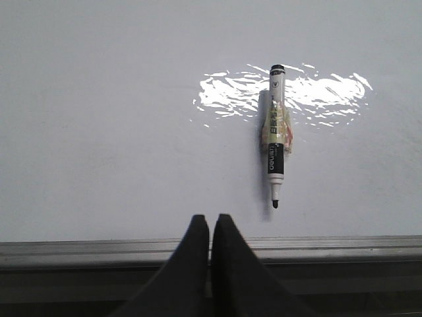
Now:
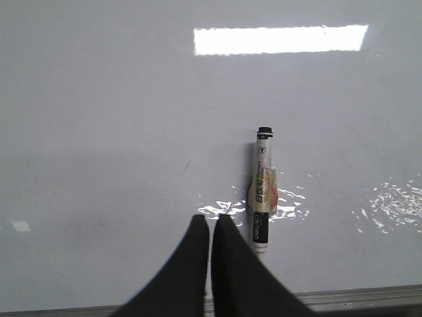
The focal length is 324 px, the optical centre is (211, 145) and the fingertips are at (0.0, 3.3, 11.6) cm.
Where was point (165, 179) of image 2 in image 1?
[177, 118]
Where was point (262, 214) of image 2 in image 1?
[277, 144]
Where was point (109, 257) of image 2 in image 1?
[115, 190]
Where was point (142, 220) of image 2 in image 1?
[152, 155]
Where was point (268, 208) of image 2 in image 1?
[283, 140]
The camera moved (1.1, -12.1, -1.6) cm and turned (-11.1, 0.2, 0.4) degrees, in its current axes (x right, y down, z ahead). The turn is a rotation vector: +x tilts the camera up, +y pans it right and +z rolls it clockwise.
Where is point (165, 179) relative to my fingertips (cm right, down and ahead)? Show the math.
Same point in image 1: (177, 118)
Lens distortion: small
Without the rotation = (177, 118) rotated by (11.1, -0.2, -0.4) degrees = (174, 53)
Shift in y = 53 - 179 = -126 px
Pixels from centre = 53 - 145 = -92 px
Depth = (focal length * move down - pixels from centre * move ahead) / shift = (324 * (-12.1) - (-92) * (-1.6)) / (-126) = (-3920.4 - 147.2) / (-126) = -4067.6 / (-126) = 32.3 cm
Right of the camera = (x - centre x) * depth / focal length = (165 - 211) * 32.3 / 324 = -4.6 cm
Down from the camera = (y - centre y) * depth / focal length = (179 - 145) * 32.3 / 324 = 3.4 cm
From the fingertips = (right, down, depth) - fingertips = (-4.6, 3.4, 32.3) - (0.0, 3.3, 11.6) = (-4.6, 0.1, 20.7) cm
Between the fingers? no
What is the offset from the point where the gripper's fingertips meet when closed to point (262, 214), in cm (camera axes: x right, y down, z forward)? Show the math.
Same point in image 1: (277, 144)
Lens distortion: small
Without the rotation = (277, 144) rotated by (11.1, -0.2, -0.4) degrees = (277, 80)
Shift in y = 80 - 214 = -134 px
Pixels from centre = 80 - 145 = -65 px
Depth = (focal length * move down - pixels from centre * move ahead) / shift = (324 * (-12.1) - (-65) * (-1.6)) / (-134) = (-3920.4 - 104) / (-134) = -4024.4 / (-134) = 30.0 cm
Right of the camera = (x - centre x) * depth / focal length = (262 - 211) * 30.0 / 324 = 4.7 cm
Down from the camera = (y - centre y) * depth / focal length = (214 - 145) * 30.0 / 324 = 6.4 cm
From the fingertips = (right, down, depth) - fingertips = (4.7, 6.4, 30.0) - (0.0, 3.3, 11.6) = (4.7, 3.1, 18.4) cm
Between the fingers? no
